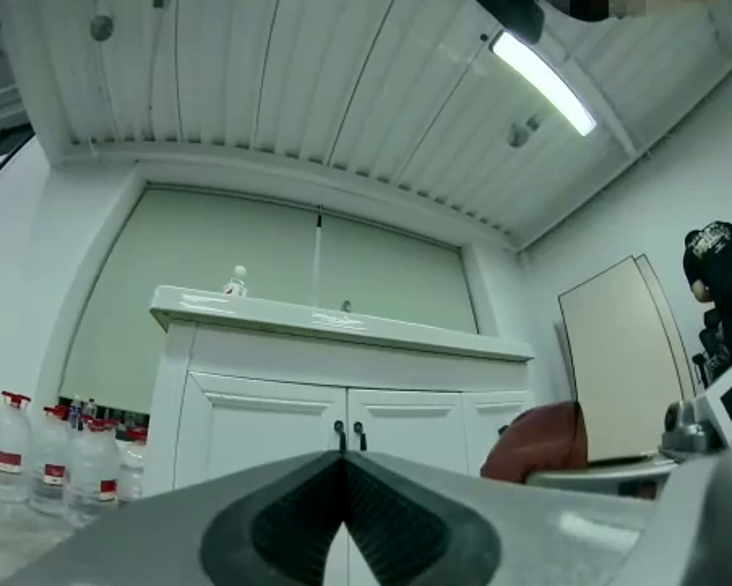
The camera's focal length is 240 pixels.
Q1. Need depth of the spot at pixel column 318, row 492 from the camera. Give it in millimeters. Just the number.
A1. 77

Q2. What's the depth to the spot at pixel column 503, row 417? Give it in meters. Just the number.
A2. 0.571

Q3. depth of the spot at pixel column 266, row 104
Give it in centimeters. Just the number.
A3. 173.7

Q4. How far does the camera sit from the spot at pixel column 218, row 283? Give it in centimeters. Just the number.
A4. 162.0

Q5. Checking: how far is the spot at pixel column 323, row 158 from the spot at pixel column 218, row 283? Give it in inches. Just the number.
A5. 61.0

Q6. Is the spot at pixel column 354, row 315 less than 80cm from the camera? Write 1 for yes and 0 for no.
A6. 1

